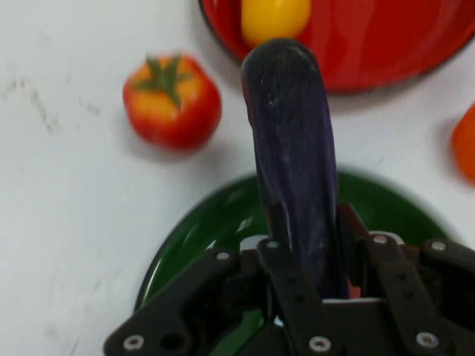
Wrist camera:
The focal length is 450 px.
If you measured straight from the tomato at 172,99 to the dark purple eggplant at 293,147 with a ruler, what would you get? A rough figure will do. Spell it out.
Five inches
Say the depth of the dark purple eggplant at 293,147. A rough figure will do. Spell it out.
Seven inches
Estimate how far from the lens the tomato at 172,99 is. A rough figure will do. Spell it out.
Twelve inches
